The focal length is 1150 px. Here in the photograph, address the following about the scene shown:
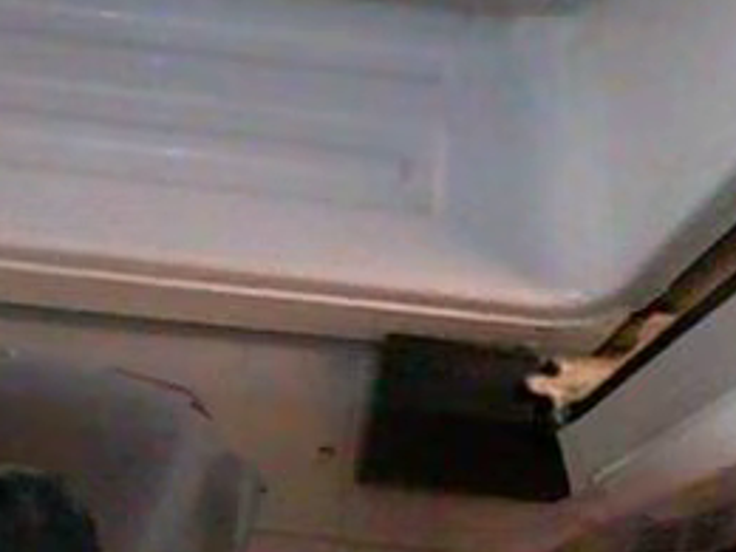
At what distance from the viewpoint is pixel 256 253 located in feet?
1.461

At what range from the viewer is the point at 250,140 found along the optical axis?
0.451 m

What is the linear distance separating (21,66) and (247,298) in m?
0.119

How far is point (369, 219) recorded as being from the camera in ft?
1.467

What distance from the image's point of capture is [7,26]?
416 millimetres

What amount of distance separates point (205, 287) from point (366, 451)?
3.68 inches

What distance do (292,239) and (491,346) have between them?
9.3 centimetres

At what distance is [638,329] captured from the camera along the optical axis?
42.6 cm

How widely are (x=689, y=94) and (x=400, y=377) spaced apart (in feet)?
0.573

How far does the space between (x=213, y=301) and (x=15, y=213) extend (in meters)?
0.083

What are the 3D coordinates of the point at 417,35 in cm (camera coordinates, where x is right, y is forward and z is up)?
(1.7, 41.8, 8.4)

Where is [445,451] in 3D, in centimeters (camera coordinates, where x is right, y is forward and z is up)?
(3.2, 46.6, -7.2)

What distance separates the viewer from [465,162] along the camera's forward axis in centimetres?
44.5

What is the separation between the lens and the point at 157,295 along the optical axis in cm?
45.6

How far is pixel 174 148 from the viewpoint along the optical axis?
45.2 cm

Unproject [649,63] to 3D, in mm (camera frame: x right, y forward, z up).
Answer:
(90, 376, 67)

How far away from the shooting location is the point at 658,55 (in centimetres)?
37.0
